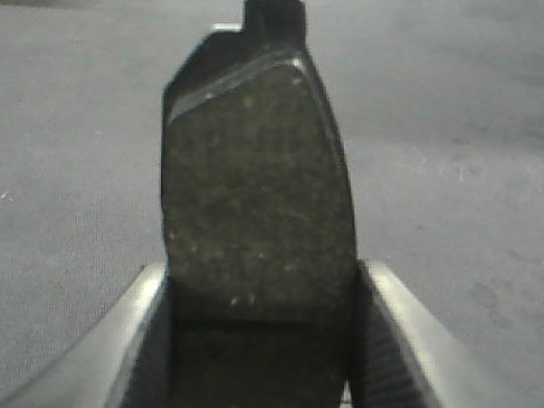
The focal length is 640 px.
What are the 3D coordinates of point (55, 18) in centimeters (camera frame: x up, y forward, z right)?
(26.1, 88.8, -30.5)

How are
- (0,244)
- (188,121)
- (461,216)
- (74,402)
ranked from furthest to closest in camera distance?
(461,216), (0,244), (188,121), (74,402)

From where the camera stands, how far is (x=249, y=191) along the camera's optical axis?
11.5 centimetres

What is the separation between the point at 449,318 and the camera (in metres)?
0.490

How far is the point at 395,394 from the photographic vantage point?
95 mm

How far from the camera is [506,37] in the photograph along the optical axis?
876mm

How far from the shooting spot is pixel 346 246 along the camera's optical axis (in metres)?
0.120

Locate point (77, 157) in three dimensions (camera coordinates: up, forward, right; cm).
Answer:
(4.6, 63.4, -19.3)

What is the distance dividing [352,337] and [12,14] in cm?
90.6

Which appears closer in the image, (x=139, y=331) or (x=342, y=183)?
(x=139, y=331)

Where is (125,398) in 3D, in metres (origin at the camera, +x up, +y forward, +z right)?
(-0.024, 0.083, -0.018)

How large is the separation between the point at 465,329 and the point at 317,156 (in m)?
0.404

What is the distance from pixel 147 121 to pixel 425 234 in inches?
12.50

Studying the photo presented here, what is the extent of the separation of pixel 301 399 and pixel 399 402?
0.051 m

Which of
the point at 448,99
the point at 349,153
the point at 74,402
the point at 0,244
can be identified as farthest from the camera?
the point at 448,99

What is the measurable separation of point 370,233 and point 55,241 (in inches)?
10.52

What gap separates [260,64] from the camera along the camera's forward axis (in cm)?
10.8

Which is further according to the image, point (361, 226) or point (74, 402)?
point (361, 226)

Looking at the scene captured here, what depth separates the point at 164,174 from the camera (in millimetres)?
117

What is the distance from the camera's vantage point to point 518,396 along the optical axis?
80 mm

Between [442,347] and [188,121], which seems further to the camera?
[188,121]

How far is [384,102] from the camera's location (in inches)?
28.87

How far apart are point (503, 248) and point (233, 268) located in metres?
0.476
